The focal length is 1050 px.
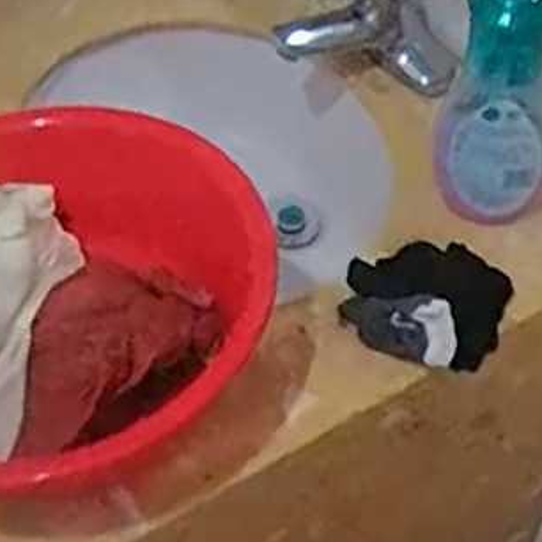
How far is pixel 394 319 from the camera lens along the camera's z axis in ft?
2.575

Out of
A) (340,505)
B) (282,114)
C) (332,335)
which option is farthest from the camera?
(282,114)

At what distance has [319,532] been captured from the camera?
95.5cm

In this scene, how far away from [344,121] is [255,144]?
0.322 feet

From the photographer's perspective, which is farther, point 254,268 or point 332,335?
point 332,335

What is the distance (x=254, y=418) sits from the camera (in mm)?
774

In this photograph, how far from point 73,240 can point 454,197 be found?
31.0 centimetres

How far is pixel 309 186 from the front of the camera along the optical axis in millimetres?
1123

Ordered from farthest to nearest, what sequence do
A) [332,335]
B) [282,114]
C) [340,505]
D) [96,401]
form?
[282,114], [340,505], [332,335], [96,401]

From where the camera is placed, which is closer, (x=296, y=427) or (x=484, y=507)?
(x=296, y=427)

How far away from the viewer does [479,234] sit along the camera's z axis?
0.883 meters

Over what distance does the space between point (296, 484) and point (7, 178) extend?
332mm

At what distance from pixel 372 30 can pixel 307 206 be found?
8.46 inches

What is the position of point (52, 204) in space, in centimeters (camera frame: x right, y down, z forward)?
(-16.8, -5.1, 81.2)

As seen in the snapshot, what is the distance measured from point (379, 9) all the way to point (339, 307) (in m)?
0.322

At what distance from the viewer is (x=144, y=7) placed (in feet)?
3.799

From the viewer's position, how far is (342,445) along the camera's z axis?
0.852 metres

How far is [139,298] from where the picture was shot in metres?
0.742

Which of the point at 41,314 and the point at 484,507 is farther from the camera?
the point at 484,507

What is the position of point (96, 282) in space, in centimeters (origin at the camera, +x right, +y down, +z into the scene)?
(-12.3, 0.8, 74.9)

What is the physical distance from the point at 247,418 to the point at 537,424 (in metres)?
0.429

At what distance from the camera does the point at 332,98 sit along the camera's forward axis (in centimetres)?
110.6

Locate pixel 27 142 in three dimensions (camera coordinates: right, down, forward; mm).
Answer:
(-181, -96, 787)
